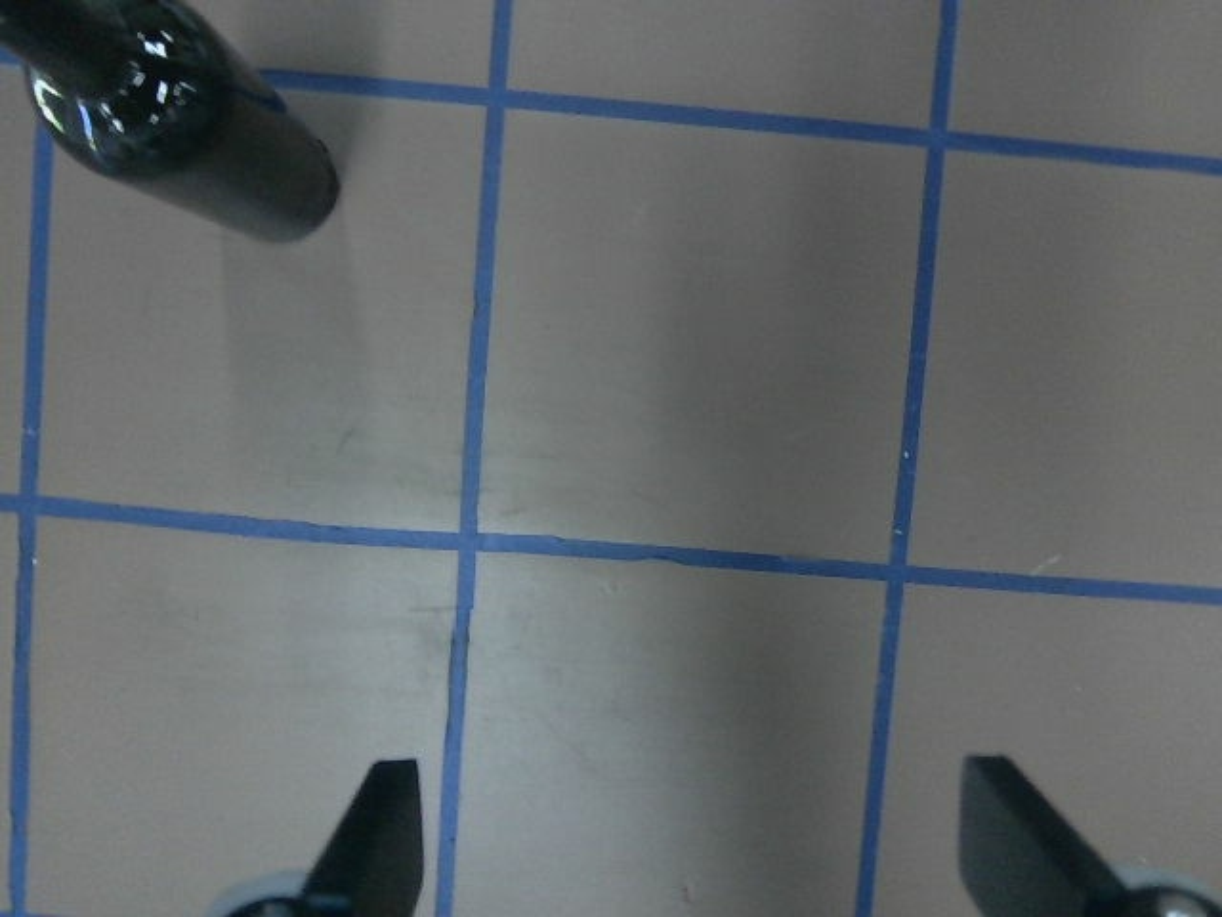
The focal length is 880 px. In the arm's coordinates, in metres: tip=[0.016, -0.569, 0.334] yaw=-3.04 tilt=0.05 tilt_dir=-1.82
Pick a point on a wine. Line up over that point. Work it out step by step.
Wine: at (180, 115)
Where the gripper would land: (628, 531)
Error right in the picture: about -0.164 m
Error up in the picture: about 0.174 m
Picture right, in the arm's axes = (cos(yaw), sin(yaw)) = (cos(-3.04), sin(-3.04)) = (-0.995, -0.101)
Picture up, in the arm's axes = (-sin(yaw), cos(yaw)) = (0.101, -0.995)
Move = error right * picture right + error up * picture up = -0.164 * (-0.995, -0.101) + 0.174 * (0.101, -0.995) = (0.181, -0.157) m
New position = tip + move = (0.016, -0.569) + (0.181, -0.157) = (0.197, -0.726) m
Distance to move = sqrt(0.181^2 + (-0.157)^2) = 0.240 m
Lined up before the move (within 0.02 m)? 0.240 >= 0.02, so no
